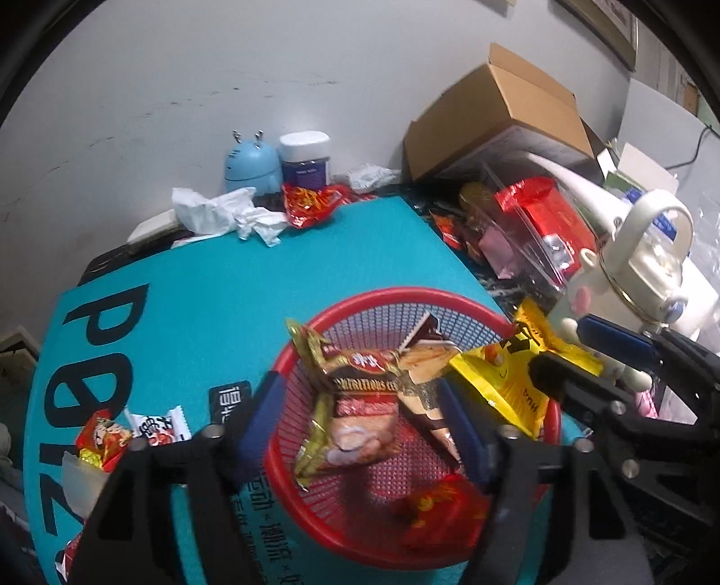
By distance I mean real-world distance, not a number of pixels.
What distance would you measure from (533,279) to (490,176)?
0.13 m

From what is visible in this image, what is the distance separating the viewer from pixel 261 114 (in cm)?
31.3

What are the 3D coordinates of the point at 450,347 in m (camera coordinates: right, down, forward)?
(0.062, 0.029, 0.178)

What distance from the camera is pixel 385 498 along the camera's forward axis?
147 millimetres

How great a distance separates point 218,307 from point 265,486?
0.17 metres

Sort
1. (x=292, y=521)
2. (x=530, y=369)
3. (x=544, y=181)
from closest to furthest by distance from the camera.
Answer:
(x=530, y=369)
(x=292, y=521)
(x=544, y=181)

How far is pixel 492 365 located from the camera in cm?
14.6

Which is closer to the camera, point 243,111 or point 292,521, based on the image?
point 292,521

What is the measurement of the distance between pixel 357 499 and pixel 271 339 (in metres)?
0.15

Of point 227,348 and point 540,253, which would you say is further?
point 540,253

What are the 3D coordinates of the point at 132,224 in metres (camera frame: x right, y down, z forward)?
(-0.386, -0.136, 0.340)

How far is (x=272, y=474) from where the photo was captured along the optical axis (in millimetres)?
113

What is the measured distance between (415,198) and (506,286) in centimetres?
20.6

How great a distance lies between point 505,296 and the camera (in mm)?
283

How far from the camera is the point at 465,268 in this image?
28.8 centimetres

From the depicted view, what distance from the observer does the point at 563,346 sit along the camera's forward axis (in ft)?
0.41

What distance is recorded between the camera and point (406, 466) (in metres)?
0.16
